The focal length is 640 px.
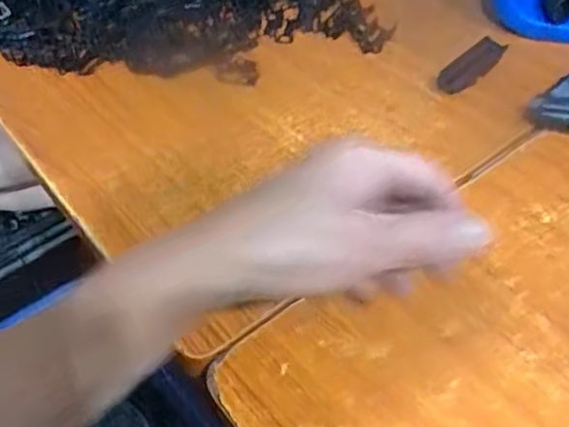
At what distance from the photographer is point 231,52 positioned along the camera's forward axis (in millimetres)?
585

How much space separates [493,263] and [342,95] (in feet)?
0.641

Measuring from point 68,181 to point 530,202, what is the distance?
334 mm

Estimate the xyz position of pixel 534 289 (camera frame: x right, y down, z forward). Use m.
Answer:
(0.152, 0.046, 0.395)

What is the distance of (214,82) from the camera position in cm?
54.9

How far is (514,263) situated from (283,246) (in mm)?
198

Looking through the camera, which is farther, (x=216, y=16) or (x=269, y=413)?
(x=216, y=16)

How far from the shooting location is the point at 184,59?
582 mm

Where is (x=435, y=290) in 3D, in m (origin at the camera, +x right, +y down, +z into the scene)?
(0.091, 0.047, 0.391)

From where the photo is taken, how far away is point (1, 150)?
28.83 inches

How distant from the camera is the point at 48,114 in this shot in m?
0.559

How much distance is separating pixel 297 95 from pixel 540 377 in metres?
0.287

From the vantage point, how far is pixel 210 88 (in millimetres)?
540

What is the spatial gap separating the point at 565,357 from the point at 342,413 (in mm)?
130

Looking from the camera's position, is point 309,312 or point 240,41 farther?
point 240,41

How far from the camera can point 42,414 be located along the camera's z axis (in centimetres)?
29.8

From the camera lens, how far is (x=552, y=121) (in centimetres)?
48.4

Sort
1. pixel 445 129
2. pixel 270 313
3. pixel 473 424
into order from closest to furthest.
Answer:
pixel 473 424 < pixel 270 313 < pixel 445 129

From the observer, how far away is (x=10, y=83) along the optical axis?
594 millimetres

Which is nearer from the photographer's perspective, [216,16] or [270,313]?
[270,313]

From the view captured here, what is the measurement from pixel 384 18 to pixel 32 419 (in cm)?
46.6

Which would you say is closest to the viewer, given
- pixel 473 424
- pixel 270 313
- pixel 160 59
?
pixel 473 424

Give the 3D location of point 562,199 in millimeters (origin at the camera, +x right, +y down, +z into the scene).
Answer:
(189, -10, 442)
